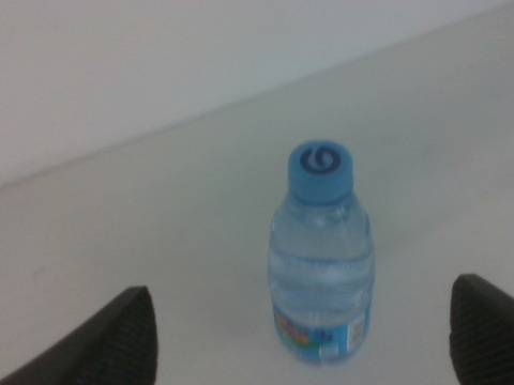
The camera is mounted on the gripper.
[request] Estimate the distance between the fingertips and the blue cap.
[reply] Looks like 11.9 cm.
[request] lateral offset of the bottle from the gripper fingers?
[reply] Probably 1.1 cm to the right.
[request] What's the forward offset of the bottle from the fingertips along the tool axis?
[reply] About 11.6 cm.
